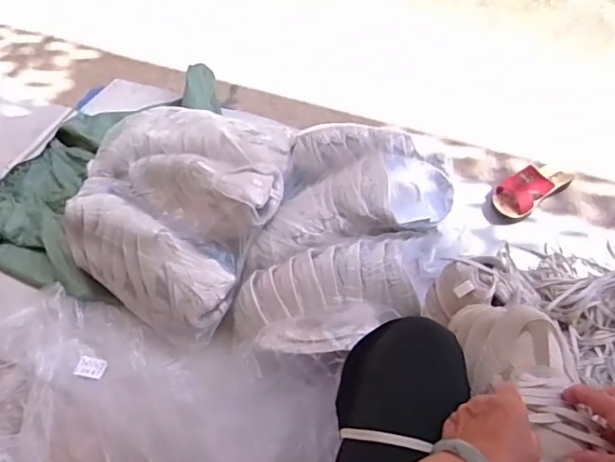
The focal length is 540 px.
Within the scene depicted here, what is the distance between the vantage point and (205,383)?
859 mm

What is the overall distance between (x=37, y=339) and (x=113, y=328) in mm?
140

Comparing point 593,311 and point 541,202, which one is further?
point 541,202

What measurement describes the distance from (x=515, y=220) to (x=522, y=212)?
33mm

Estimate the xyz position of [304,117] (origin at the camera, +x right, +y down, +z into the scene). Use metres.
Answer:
(-0.008, -0.302, 1.447)

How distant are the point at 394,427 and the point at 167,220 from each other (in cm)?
60.7

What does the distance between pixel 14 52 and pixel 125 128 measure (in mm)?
740

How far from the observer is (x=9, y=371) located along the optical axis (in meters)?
1.001

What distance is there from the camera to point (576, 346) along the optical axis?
103.0 centimetres

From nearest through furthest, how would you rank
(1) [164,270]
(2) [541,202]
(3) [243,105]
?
(1) [164,270], (2) [541,202], (3) [243,105]

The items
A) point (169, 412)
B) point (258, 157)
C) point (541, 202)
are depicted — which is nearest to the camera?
point (169, 412)

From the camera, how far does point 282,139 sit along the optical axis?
3.838ft

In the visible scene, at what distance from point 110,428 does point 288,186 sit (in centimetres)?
60.4

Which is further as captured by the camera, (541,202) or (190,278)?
(541,202)

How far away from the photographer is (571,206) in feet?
4.305

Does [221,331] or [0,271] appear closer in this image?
[221,331]

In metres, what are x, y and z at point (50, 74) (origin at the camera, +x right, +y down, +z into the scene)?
(-0.719, -0.436, 1.516)

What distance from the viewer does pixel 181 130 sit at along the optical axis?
43.67 inches

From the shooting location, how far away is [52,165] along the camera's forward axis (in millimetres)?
1256

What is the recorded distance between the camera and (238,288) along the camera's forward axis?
1.022 metres

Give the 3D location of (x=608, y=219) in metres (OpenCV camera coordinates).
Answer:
(0.723, -0.028, 1.304)

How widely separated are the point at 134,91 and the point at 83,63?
198 mm

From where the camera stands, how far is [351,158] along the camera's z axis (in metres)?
1.142
